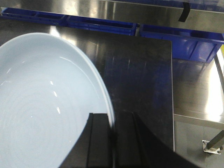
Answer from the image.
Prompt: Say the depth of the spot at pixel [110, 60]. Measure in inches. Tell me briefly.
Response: The depth of the spot at pixel [110, 60] is 18.6 in.

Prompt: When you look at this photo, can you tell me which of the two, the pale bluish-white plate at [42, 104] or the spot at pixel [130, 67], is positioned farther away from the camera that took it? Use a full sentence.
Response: Between the pale bluish-white plate at [42, 104] and the spot at pixel [130, 67], the greater distance from the camera belongs to the spot at pixel [130, 67].

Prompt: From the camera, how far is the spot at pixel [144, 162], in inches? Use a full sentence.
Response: Seen from the camera, the spot at pixel [144, 162] lies at a depth of 2.8 in.

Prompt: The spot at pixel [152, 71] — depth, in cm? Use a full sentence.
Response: Seen from the camera, the spot at pixel [152, 71] lies at a depth of 44.0 cm.

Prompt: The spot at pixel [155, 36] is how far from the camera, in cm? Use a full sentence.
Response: The spot at pixel [155, 36] is at a depth of 101.0 cm.

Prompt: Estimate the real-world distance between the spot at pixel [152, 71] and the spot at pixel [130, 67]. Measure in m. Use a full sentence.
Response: Measured point to point, the spot at pixel [152, 71] and the spot at pixel [130, 67] are 0.055 m apart.

